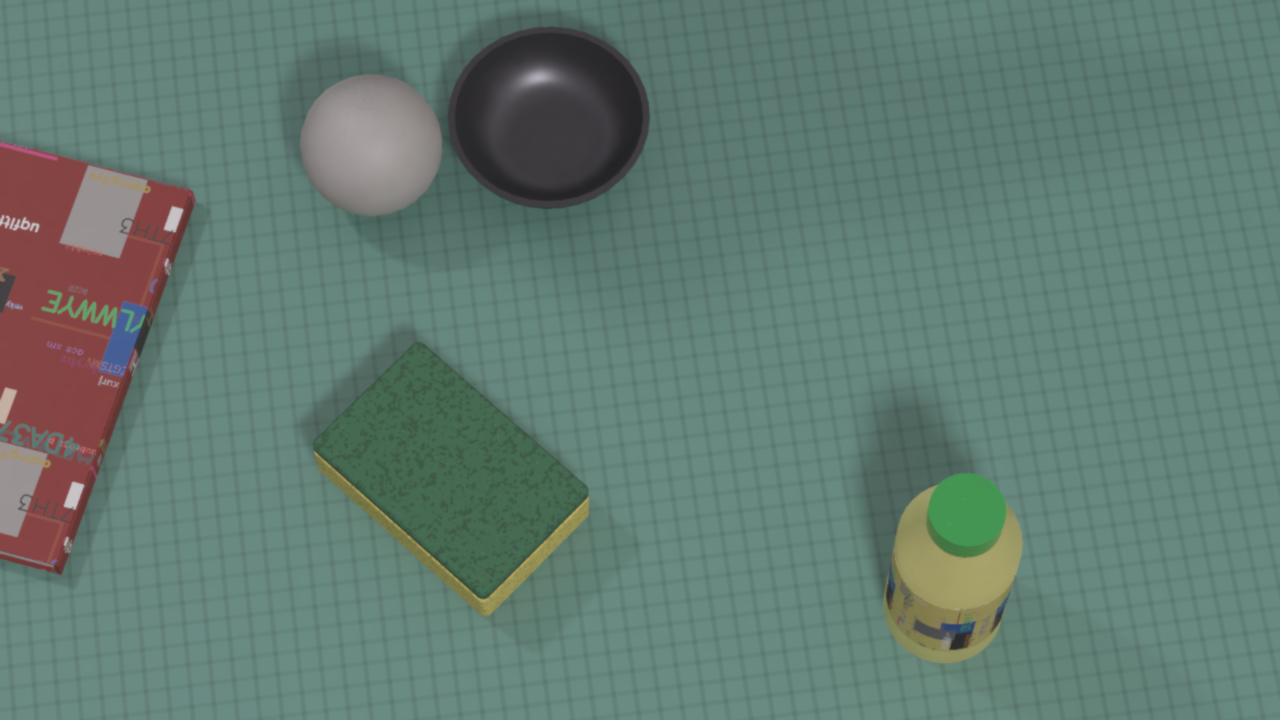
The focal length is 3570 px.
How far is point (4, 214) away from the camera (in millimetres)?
1532

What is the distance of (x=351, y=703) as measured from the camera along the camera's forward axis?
146.1 cm

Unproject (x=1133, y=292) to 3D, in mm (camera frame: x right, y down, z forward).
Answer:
(212, -29, 1533)

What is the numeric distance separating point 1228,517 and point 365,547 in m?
0.361

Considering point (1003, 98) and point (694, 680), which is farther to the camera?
point (1003, 98)

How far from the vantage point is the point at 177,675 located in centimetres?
146.5

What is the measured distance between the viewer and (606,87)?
1.558 metres

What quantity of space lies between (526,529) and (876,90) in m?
0.265

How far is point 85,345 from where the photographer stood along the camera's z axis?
1509mm

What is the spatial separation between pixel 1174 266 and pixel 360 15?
37.4cm

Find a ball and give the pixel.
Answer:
(371, 145)

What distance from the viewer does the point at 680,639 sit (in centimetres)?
147.2

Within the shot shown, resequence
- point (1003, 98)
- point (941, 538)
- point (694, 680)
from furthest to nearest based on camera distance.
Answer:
point (1003, 98), point (694, 680), point (941, 538)

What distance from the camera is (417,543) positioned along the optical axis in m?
1.463

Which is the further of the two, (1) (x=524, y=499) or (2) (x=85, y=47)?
(2) (x=85, y=47)

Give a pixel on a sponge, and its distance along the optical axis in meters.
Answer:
(452,478), 1.469 meters

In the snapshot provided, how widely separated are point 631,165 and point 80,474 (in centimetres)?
26.7

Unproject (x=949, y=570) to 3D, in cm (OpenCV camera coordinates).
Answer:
(12.0, 8.2, 138.6)

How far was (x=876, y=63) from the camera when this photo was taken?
1.576 meters
